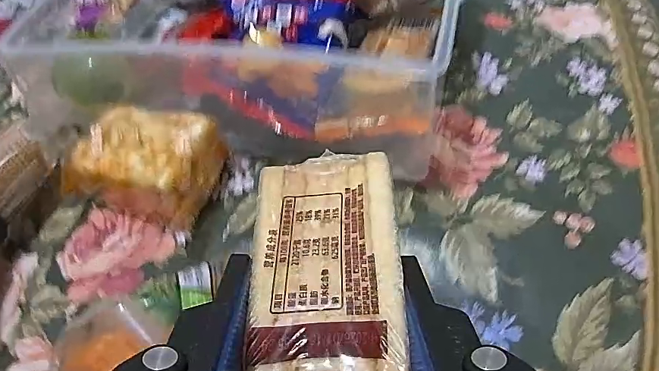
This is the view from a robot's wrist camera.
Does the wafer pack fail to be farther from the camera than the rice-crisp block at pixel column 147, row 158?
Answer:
yes
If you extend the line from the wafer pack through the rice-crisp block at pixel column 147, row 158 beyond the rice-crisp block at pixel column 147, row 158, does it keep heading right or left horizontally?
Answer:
left
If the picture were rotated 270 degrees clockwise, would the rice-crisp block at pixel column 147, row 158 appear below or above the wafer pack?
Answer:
below
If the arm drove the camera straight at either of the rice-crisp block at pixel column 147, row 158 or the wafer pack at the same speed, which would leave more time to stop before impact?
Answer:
the rice-crisp block
